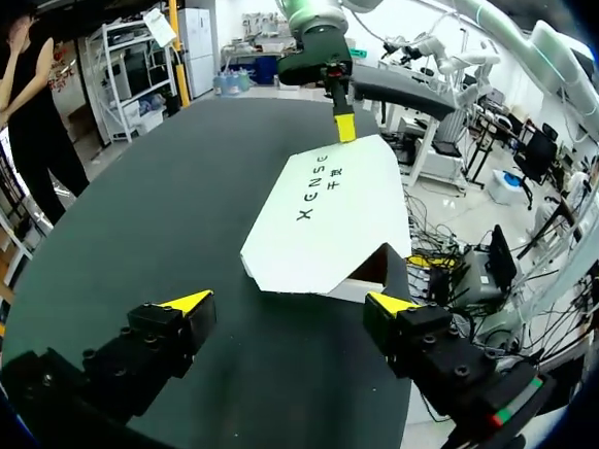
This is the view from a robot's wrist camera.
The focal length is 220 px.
What's the straight distance from the surface at 377,77 over to the surface at 257,368, in inches? Leave out the unit.
=> 66.3
The surface at 377,77: less than 69 inches from camera? Return a boolean.
=> True
Along the optical axis, what's the offset from the surface at 184,255 to the surface at 444,244, in inches? Leave out the unit.
=> 37.9
is the surface at 419,143 further away than 80 inches from cam
Return a boolean.
=> False
